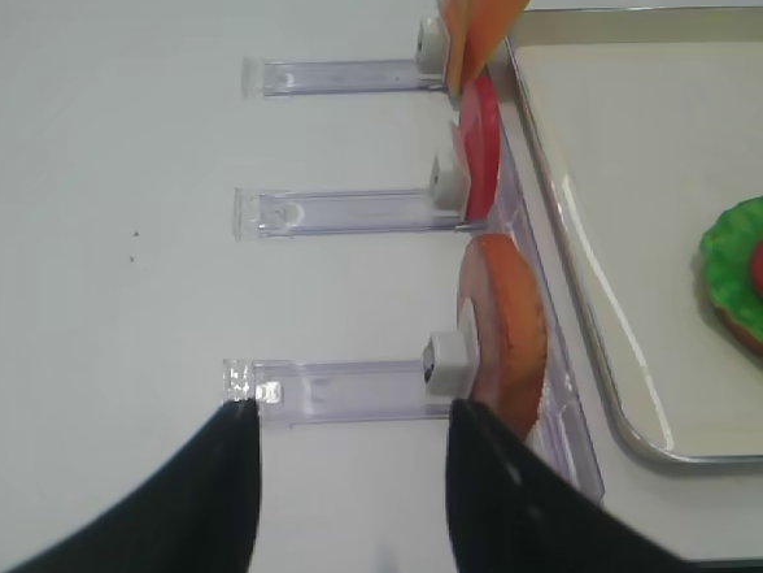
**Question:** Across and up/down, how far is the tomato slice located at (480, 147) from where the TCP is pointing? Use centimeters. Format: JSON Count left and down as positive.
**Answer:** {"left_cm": -7.3, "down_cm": -0.9}

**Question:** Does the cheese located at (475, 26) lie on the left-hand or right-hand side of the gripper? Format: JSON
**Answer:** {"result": "right"}

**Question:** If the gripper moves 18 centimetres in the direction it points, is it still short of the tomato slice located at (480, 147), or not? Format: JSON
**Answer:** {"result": true}

